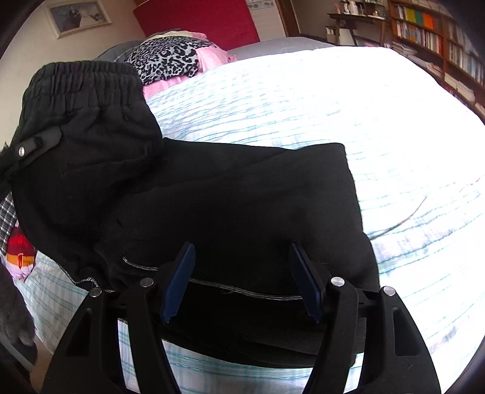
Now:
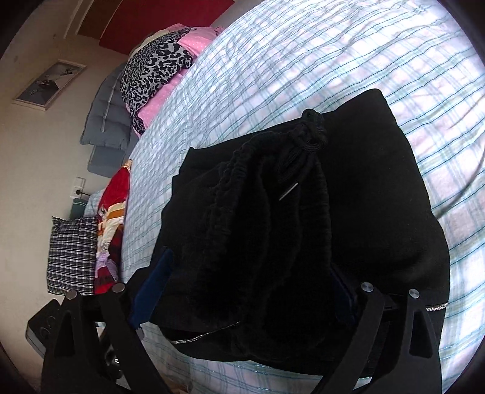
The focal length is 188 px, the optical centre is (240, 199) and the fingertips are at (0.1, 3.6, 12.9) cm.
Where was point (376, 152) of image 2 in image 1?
[326, 182]
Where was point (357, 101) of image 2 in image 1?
[322, 147]
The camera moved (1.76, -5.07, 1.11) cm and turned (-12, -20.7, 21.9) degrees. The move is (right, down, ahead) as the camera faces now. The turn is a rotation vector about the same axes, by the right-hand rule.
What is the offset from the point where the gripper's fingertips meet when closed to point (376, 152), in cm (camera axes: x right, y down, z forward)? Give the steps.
In image 1: (326, 182)
Lens distortion: noticeable, but triangulation still works here
Without the rotation = (326, 182) rotated by (12, 20.7, -21.9) degrees = (411, 71)
Shift in y = 71 − 152 = -81 px
Pixels from centre = 71 − 199 = -128 px
Depth = (focal length × move down − pixels from centre × move ahead) ÷ shift = (188 × (-5.07) − (-128) × 1.11) ÷ (-81) = (-953.16 − (-142.08)) ÷ (-81) = -811.08 ÷ (-81) = 10.0 cm
Right of the camera ≈ 9.2 cm
Down from the camera ≈ -3.2 cm
From the fingertips = (right, down, depth) − fingertips = (9.2, -3.2, 10.0) − (0.1, 3.6, 12.9) = (9.1, -6.8, -2.9) cm
Is that point where the fingertips would close? no
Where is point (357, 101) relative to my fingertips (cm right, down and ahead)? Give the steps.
In image 1: (322, 147)
Lens distortion: too large to triangulate
Depth ≈ 12.0 cm
Right of the camera ≈ 9.9 cm
Down from the camera ≈ -8.3 cm
From the fingertips = (right, down, depth) − fingertips = (9.9, -8.3, 12.0) − (0.1, 3.6, 12.9) = (9.8, -11.9, -0.9) cm
Is that point where the fingertips would close? no
